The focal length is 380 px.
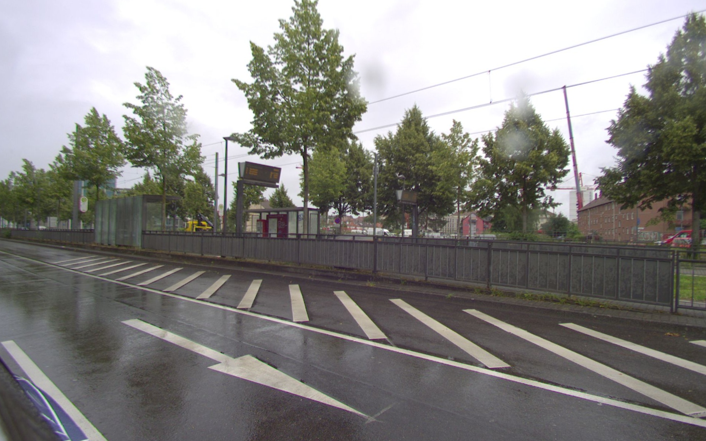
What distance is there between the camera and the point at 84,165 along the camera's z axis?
76.7 ft

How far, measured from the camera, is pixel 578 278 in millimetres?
6621

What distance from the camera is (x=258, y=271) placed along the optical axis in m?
11.9

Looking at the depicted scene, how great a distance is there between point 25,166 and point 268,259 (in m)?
38.8

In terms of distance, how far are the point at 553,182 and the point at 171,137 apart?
26604 millimetres

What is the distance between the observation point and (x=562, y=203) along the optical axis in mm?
29135

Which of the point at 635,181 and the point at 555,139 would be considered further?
the point at 555,139

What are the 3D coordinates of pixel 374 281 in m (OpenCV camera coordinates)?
(0.53, 1.43, 9.17)

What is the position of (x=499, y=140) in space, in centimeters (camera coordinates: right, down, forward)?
(1191, -631, 3085)

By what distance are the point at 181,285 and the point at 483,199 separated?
26.3 metres

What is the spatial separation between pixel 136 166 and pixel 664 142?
29367 mm

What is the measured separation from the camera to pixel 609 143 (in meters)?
26.5

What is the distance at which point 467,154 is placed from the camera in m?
19.4

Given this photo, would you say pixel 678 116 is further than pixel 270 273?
Yes

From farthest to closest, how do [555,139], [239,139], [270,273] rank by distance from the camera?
[555,139] → [239,139] → [270,273]

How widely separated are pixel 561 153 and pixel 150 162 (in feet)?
90.2

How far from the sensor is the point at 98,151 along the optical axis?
22975mm

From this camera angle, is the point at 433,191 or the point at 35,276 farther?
the point at 433,191

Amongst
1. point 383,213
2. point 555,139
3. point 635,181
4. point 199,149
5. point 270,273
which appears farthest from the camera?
point 383,213

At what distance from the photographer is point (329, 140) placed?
11462 mm

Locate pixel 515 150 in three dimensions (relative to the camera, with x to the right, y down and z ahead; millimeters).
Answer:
(12257, -5118, 28615)

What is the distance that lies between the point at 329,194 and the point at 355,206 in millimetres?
13027

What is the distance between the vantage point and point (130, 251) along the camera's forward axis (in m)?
19.1
